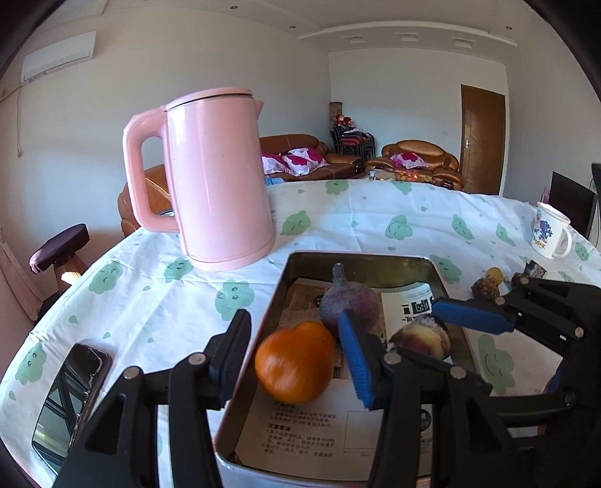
farther from viewpoint the tin at x=360, y=259 vs pixel x=433, y=89:
Pixel x=433, y=89
camera depth of pixel x=441, y=108:
9.0 ft
pixel x=462, y=136 camera depth:
9.1 ft
pixel x=161, y=272 to the tin at x=360, y=259 straight line:
0.9 ft
spatial distance pixel x=396, y=108 to pixel x=242, y=209:
14.4 ft
pixel x=396, y=108-pixel x=435, y=278 closer to camera:
Pixel x=435, y=278
